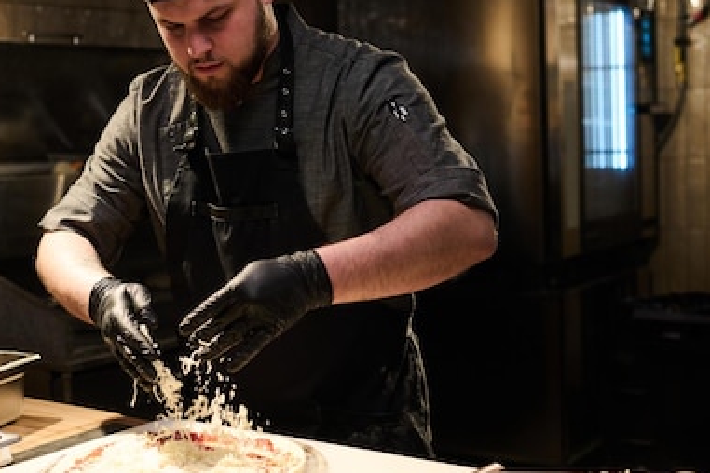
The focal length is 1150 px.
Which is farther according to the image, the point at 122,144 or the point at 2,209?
the point at 2,209

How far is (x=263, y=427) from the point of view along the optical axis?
2238 mm

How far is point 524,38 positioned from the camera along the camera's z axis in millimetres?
4531

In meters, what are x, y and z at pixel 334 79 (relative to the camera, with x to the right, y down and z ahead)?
(-0.04, -0.30, 2.17)

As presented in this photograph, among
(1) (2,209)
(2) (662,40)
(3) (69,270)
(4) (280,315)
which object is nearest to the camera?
(4) (280,315)

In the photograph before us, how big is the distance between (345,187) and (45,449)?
0.71 m

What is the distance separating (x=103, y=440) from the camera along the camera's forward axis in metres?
1.92

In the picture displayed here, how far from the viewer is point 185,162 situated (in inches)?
87.4

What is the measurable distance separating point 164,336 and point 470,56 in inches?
70.4

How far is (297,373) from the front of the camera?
219cm

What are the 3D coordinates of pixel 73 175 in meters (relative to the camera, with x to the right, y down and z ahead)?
(-0.99, -0.21, 4.01)

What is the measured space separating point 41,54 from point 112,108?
43 centimetres

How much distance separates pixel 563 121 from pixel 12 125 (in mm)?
2119

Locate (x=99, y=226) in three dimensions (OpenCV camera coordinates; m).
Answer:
(-0.51, -0.02, 2.29)

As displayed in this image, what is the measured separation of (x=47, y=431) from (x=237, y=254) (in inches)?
18.5

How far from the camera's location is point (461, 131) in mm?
4718

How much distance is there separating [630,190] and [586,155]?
47cm

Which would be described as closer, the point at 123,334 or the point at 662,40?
the point at 123,334

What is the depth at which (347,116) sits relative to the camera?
2135 mm

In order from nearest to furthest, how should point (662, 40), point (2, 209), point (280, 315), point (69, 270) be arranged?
1. point (280, 315)
2. point (69, 270)
3. point (2, 209)
4. point (662, 40)

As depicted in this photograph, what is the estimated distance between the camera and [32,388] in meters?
3.51

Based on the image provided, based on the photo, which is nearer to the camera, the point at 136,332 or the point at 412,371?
the point at 136,332

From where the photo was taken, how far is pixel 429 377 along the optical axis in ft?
15.9
